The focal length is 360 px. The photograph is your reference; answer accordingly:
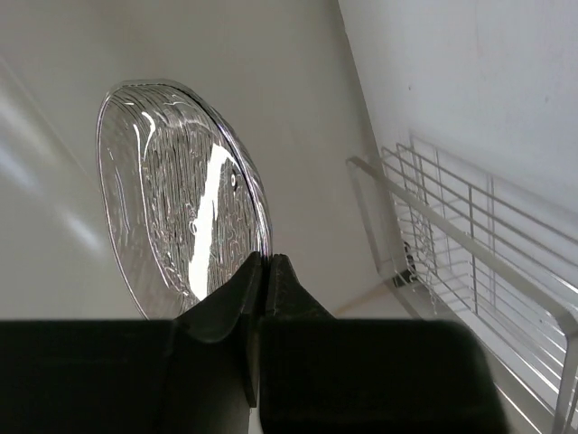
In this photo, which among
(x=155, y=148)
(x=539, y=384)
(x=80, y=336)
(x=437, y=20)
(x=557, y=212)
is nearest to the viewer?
(x=80, y=336)

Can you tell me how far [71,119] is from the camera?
58.6 cm

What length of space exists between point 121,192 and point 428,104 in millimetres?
440

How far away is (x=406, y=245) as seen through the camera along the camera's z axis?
0.84 m

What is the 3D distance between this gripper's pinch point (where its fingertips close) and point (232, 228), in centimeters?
3.5

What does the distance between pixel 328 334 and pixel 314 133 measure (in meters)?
0.71

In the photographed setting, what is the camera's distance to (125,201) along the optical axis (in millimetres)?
217

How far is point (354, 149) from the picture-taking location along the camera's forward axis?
0.75 metres

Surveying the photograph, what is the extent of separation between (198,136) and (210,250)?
0.197 feet

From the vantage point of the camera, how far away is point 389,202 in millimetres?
829

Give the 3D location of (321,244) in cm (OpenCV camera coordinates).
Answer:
(9.1, 5.6, 83.0)

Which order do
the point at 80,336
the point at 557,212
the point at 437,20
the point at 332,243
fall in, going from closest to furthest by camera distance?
the point at 80,336 → the point at 557,212 → the point at 437,20 → the point at 332,243

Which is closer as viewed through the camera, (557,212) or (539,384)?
(557,212)

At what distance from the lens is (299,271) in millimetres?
846

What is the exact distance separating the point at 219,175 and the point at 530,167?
1.184 ft

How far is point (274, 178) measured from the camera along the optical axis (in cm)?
72.9

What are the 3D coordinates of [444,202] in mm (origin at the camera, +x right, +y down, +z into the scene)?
(267, -29, 579)

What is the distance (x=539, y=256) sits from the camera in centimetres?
42.5

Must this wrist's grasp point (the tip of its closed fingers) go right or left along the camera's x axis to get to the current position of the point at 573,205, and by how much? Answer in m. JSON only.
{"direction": "right", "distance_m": 0.292}

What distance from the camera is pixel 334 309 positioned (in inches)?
36.59

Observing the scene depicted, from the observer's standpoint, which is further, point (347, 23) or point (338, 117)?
point (338, 117)

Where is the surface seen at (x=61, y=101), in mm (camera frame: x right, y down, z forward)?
(-359, -193, 572)

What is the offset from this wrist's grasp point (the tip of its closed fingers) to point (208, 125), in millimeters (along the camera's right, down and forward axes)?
(-28, -59, 8)

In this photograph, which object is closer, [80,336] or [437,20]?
[80,336]

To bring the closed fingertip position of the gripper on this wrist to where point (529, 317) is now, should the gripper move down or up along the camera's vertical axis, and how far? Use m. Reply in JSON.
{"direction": "down", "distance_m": 0.122}

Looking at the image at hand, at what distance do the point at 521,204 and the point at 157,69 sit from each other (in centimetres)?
57.3

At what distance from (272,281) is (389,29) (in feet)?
1.69
